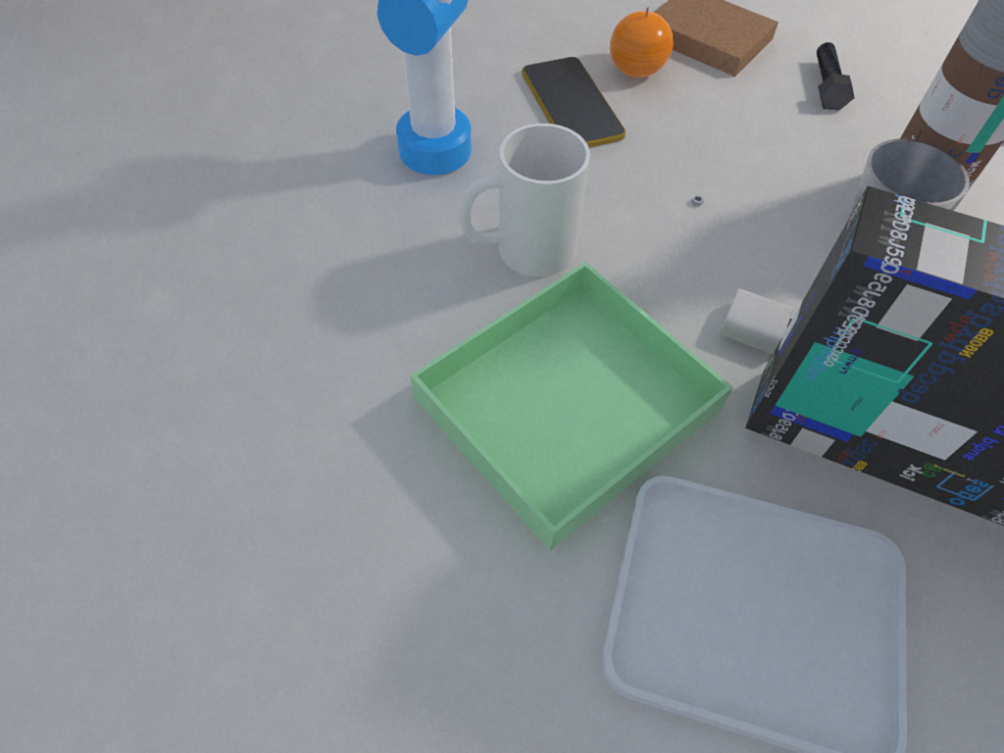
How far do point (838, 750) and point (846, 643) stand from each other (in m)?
0.065

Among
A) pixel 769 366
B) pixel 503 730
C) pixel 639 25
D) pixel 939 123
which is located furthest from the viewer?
pixel 639 25

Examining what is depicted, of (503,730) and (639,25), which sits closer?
(503,730)

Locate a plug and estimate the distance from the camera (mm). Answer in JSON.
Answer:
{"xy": [756, 321], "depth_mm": 591}

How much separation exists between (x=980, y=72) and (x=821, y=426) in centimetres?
31.8

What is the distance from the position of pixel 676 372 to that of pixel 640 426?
60 millimetres

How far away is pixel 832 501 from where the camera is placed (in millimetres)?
529

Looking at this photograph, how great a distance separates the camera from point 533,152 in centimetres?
61.2

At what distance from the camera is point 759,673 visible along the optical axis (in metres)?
0.461

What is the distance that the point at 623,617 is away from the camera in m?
0.479

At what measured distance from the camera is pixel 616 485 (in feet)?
1.660

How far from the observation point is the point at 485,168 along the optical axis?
0.719m

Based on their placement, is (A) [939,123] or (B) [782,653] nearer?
(B) [782,653]

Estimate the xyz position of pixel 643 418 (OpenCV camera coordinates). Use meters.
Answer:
(0.109, 0.032, 0.562)

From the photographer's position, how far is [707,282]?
64.2cm

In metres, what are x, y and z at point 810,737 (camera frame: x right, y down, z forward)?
(0.186, 0.218, 0.441)

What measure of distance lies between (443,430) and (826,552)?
0.284m

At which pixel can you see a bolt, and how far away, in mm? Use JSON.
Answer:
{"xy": [832, 79], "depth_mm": 754}

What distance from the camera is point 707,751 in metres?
0.439
